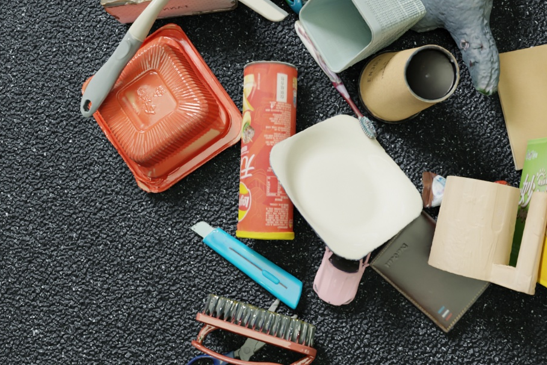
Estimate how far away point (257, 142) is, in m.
0.65
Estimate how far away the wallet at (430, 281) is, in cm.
67.3
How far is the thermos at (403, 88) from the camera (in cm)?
64.5
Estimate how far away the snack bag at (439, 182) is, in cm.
67.4
